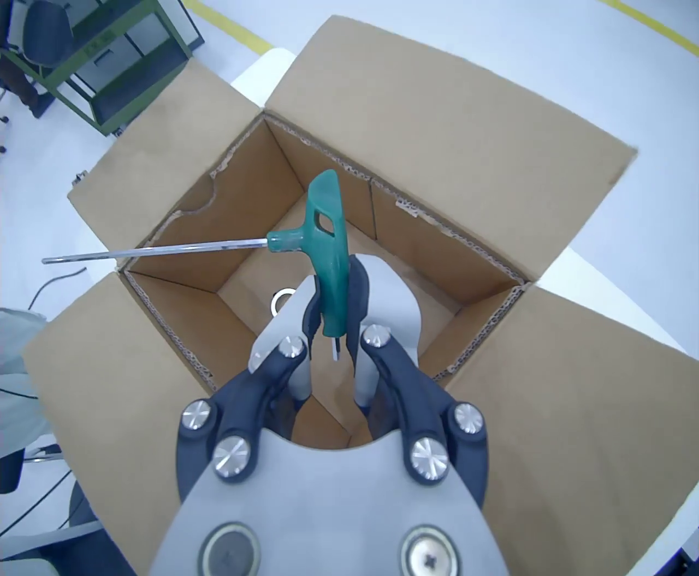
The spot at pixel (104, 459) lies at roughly 7.6 in from the camera.
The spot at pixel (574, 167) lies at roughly 6.9 in from the camera.
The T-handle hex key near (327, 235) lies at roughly 4.6 in from the camera.
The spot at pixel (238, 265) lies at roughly 15.9 in from the camera.
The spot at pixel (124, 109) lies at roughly 48.2 in from the camera.
